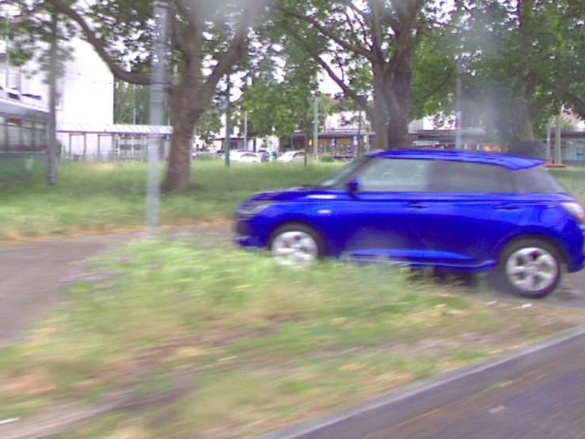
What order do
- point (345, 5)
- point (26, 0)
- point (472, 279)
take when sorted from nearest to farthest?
point (472, 279), point (26, 0), point (345, 5)

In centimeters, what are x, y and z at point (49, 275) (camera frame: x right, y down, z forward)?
(-249, 58, 784)

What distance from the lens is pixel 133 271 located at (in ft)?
22.7

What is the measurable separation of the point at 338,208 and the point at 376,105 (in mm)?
24429

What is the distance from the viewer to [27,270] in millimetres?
8087

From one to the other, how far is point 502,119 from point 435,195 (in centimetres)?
3542

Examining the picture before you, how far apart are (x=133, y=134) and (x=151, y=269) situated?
56592 mm

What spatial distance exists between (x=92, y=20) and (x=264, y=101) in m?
17.5

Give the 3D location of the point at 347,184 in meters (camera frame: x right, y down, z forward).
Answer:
(0.59, -0.38, 9.04)

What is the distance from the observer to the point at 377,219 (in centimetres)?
904

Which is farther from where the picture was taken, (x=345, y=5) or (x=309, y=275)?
(x=345, y=5)

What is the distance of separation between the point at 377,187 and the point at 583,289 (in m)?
2.48

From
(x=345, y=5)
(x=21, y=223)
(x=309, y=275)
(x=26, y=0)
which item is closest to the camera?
(x=309, y=275)

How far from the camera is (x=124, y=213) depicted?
12.4 m

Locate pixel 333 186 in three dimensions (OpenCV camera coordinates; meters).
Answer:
(0.43, -0.36, 9.14)

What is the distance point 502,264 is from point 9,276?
5.25 metres

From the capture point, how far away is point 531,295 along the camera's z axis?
29.0 ft

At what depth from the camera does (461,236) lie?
8.95 meters

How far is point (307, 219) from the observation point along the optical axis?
9.35 m

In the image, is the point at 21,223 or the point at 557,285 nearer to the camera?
the point at 557,285

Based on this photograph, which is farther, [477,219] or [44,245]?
[44,245]

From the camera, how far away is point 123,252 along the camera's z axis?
24.9ft

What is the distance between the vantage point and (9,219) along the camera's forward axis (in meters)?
10.9
